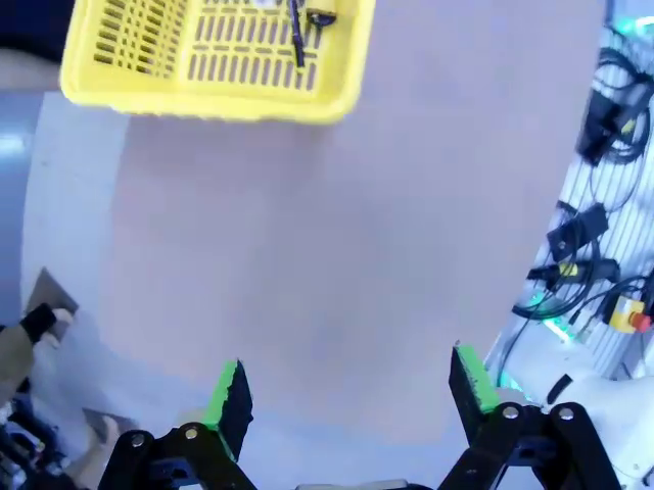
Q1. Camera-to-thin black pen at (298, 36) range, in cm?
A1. 39.0 cm

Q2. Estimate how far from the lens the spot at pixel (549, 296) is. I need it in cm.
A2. 61.5 cm

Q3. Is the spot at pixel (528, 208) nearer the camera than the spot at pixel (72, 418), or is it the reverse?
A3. the spot at pixel (528, 208)

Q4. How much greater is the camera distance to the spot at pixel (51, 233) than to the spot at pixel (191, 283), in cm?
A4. 91.6 cm

